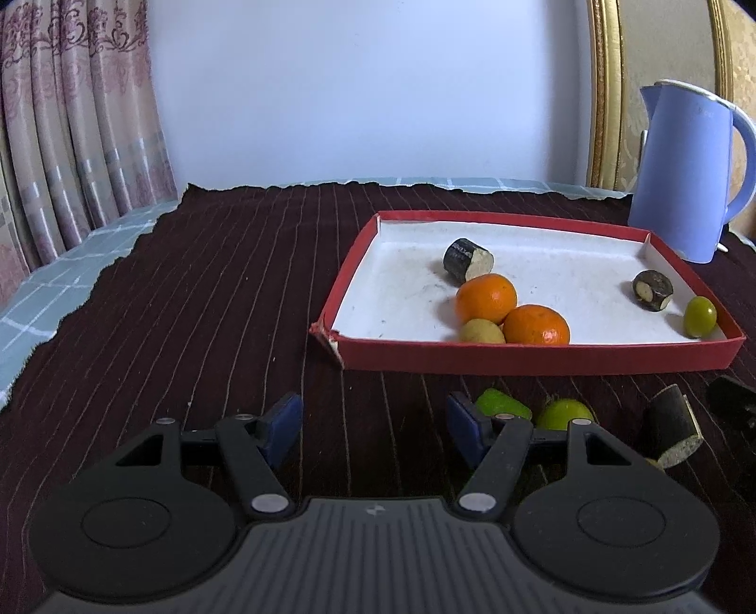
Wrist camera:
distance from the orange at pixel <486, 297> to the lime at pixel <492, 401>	8.0 cm.
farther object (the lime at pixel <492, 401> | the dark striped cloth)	The dark striped cloth.
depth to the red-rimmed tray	26.2 cm.
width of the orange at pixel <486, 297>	4.1 cm.
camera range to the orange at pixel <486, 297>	21.9 cm.
